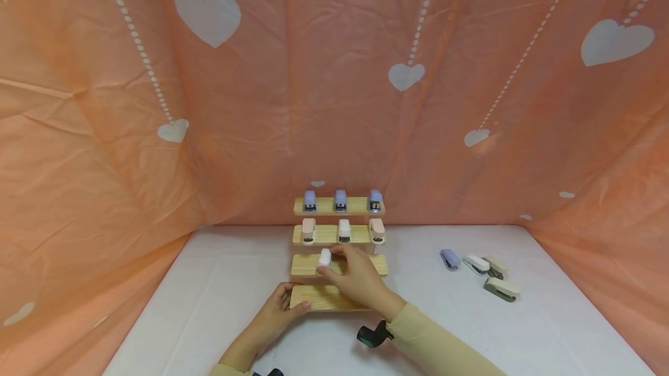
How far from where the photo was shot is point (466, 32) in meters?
0.361

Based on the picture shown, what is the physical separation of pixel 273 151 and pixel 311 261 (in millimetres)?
265

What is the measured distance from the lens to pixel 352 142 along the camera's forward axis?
47.2cm

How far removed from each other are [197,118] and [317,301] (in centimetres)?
45.0

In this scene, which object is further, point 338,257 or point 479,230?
point 479,230

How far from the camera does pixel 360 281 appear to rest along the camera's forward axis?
16.89 inches

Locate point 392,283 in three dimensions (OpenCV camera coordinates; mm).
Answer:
(129, 256, 588)

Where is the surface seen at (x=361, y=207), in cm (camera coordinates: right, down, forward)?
(5.3, 5.1, 55.1)

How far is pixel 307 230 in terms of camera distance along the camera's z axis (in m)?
0.501

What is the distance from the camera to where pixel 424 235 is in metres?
0.707

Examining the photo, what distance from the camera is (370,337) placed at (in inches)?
16.69

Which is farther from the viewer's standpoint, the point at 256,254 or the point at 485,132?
the point at 256,254

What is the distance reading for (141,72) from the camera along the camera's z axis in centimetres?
36.8

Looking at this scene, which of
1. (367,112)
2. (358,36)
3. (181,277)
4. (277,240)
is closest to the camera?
(358,36)

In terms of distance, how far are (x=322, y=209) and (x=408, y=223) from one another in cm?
30.2

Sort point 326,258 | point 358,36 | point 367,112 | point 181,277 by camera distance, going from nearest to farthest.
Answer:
1. point 358,36
2. point 367,112
3. point 326,258
4. point 181,277

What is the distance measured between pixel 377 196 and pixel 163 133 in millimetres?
421

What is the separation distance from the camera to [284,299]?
1.718ft

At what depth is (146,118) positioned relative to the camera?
1.321 feet

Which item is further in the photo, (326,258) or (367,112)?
(326,258)

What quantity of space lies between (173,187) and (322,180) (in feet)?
1.002

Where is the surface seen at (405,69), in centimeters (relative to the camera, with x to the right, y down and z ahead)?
(10.3, -20.0, 37.7)

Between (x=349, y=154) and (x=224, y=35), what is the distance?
0.287 meters
